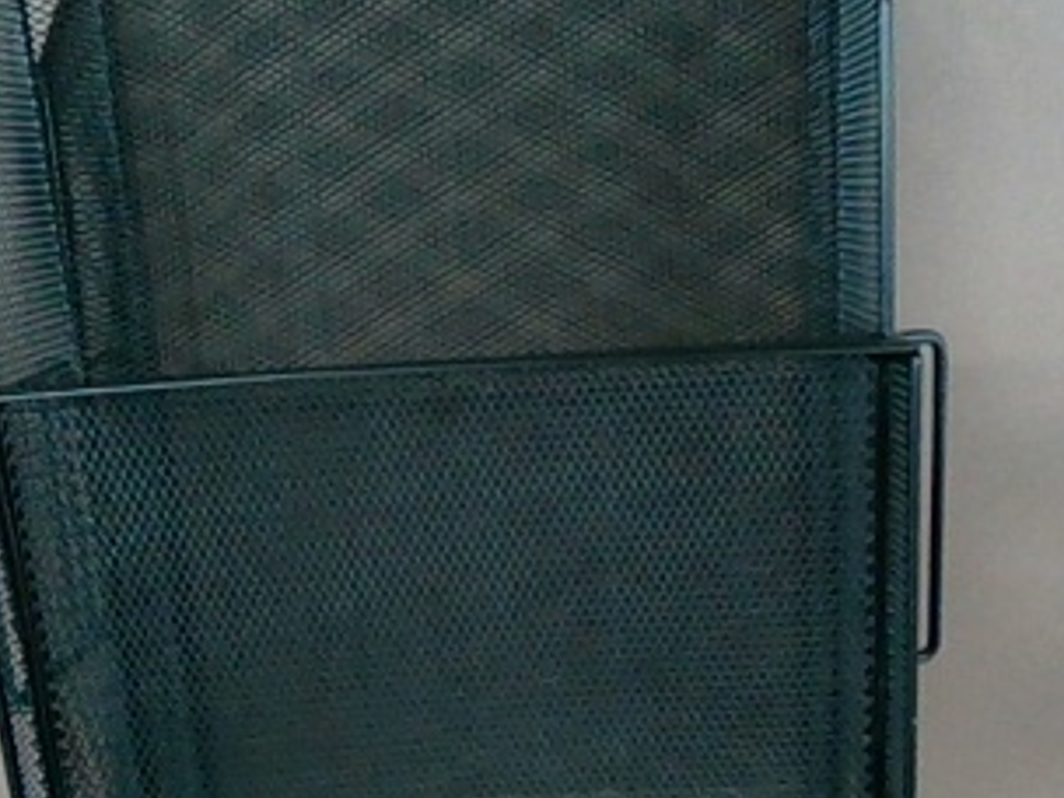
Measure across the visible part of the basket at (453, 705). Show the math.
True size ≈ 25.3 cm
Edge pixels: (1, 739), (913, 688)
Size in pixels = sqrt((913 - 1)^2 + (739 - 688)^2) = 913 px
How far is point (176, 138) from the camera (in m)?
0.465
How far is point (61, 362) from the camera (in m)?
0.411
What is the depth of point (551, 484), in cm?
49.2
